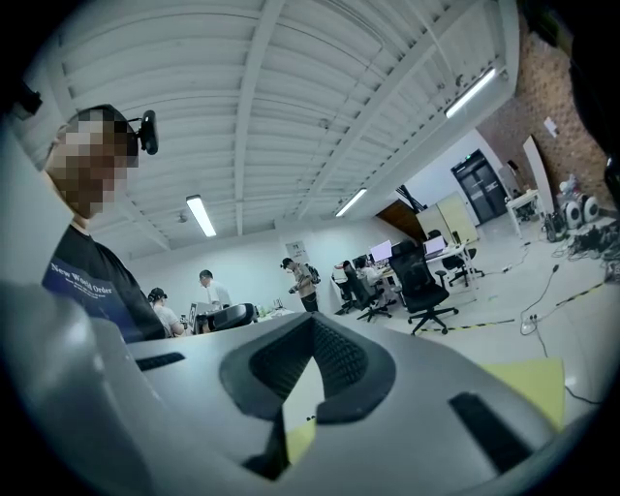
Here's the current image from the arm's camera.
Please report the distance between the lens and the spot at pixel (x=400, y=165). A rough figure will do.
I'd say 253 centimetres.

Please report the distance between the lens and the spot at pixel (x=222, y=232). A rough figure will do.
I'd say 270 centimetres.

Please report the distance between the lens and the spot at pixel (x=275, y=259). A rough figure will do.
I'd say 301 centimetres.

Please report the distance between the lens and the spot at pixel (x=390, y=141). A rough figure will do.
I'd say 194 centimetres.

